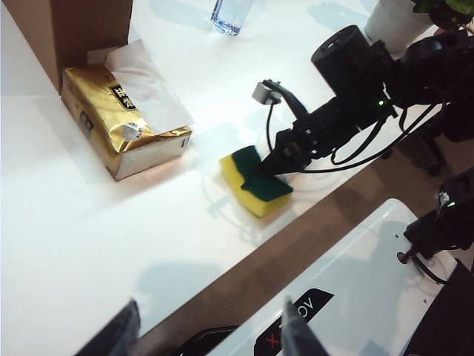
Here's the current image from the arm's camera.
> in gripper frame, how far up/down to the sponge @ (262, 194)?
down 6.6 in
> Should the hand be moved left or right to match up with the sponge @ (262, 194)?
right
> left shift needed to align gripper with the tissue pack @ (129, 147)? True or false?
true
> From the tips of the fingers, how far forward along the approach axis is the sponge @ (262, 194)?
approx. 13.3 in
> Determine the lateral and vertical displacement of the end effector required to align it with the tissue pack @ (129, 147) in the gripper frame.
left 4.8 in and down 2.9 in
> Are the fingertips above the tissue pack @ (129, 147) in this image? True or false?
false
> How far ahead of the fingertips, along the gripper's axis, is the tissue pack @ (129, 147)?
approx. 11.1 in
